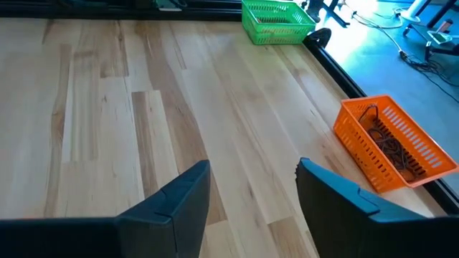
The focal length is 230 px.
(1) Please estimate the fingertips' distance from the orange basket at (394,143).
A. 381 mm
B. 254 mm
C. 858 mm
D. 572 mm
Solution: A.
